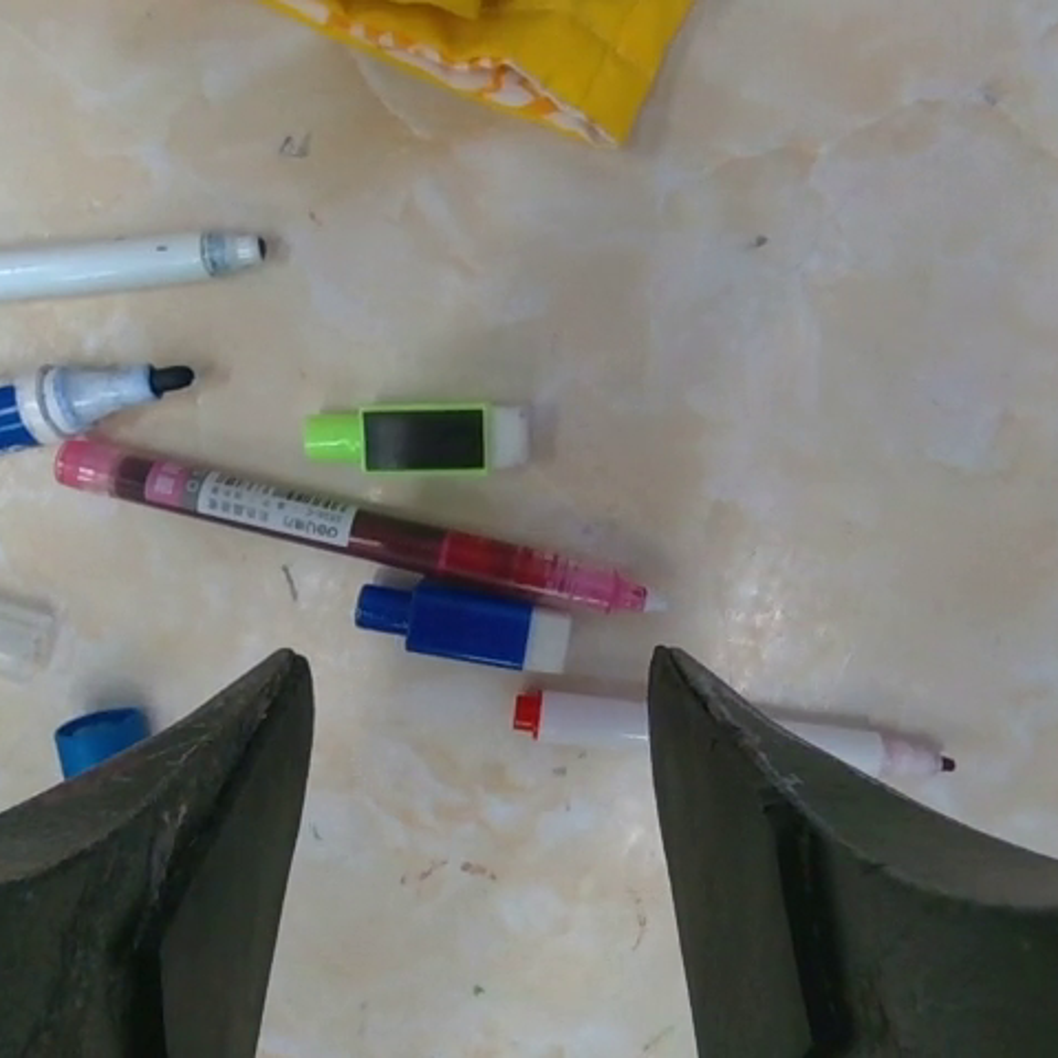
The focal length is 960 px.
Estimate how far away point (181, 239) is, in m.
0.173
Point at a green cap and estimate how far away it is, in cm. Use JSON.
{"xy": [331, 430], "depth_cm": 17.6}
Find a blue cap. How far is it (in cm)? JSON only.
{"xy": [468, 627], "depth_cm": 17.9}
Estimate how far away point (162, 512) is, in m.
0.191
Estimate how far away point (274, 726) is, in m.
0.119
